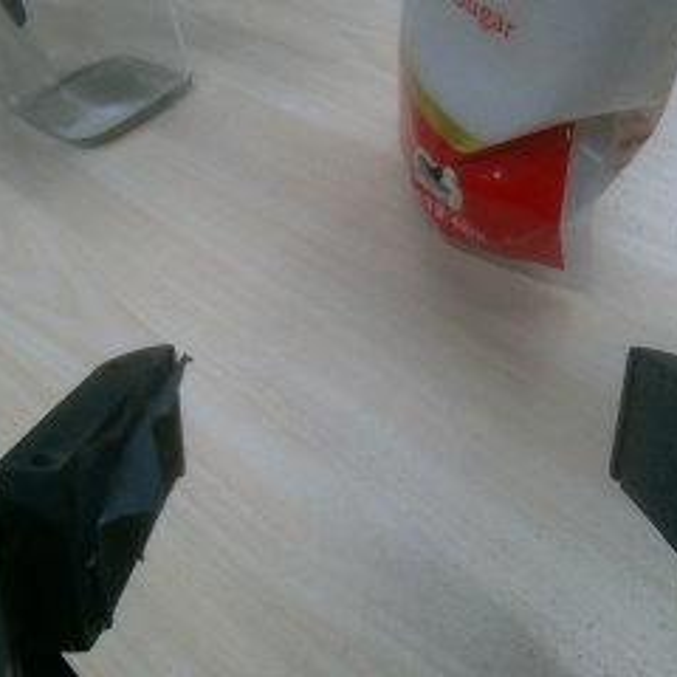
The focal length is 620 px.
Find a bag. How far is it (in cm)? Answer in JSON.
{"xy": [534, 77], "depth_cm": 13.5}
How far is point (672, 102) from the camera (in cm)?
25.1
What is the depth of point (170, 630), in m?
0.142
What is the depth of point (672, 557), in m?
0.141
